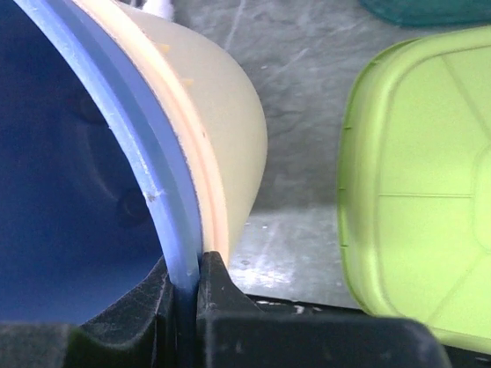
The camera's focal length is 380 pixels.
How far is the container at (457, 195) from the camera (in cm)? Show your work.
Real span ~ 23.1 cm
Opposite edges: (455, 33), (455, 345)
Apparent span = 345 - 33 = 312 px
Distance from the camera = focal length * real span / apparent span = 380 * 23.1 / 312 = 28.1 cm
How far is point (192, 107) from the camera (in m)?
0.118
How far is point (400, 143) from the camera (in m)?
0.287
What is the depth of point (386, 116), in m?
0.290
